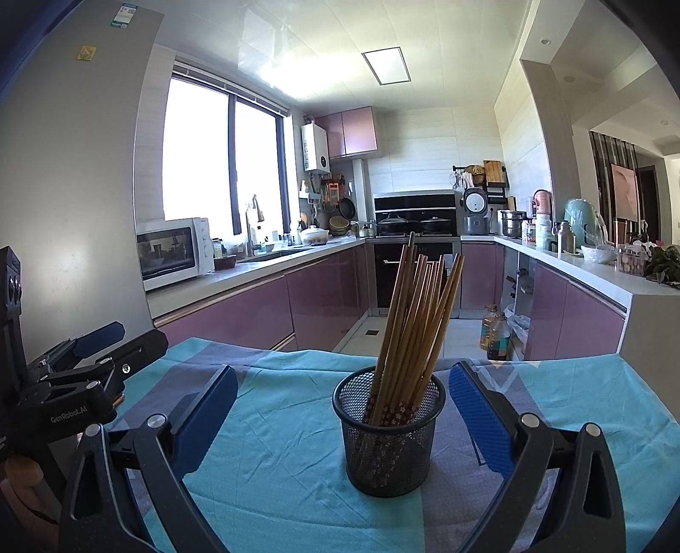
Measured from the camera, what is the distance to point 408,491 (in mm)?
174

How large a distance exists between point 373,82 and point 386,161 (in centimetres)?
100.3

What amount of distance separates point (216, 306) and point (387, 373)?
2.751ft

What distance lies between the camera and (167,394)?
0.316 meters

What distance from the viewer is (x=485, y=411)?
0.242ft

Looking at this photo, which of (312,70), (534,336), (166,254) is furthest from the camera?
(312,70)

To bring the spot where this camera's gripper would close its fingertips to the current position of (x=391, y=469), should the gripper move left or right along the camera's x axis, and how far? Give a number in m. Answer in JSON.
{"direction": "right", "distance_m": 0.037}

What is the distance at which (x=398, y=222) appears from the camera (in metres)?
2.507

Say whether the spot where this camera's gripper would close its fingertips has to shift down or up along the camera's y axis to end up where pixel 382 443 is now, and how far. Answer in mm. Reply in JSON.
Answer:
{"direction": "down", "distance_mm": 65}

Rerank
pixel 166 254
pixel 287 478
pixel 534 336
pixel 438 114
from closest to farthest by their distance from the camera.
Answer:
1. pixel 287 478
2. pixel 166 254
3. pixel 534 336
4. pixel 438 114

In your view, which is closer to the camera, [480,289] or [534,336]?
[534,336]

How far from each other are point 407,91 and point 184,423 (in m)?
2.853

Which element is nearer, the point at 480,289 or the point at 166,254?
the point at 166,254

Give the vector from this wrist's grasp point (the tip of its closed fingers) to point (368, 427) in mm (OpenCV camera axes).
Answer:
(16, 50, 25)

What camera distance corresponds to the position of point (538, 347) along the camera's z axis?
1014mm

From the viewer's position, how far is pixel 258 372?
38.2 cm

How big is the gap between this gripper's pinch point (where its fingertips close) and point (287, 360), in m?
0.309

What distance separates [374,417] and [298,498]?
10.3cm

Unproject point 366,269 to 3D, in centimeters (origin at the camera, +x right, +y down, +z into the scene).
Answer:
(24.1, -24.8, 255.8)

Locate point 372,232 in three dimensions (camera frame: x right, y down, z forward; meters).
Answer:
(0.331, -0.664, 2.740)

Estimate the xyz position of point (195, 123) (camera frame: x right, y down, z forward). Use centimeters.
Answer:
(-99.2, -115.6, 127.7)

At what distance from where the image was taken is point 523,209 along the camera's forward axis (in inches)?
73.07

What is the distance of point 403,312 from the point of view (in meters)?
0.228

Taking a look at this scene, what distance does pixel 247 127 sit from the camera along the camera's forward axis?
70.79 inches

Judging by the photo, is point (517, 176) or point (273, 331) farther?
point (517, 176)

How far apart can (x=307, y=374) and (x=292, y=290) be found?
1037 mm

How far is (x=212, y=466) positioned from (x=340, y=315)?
1820 millimetres
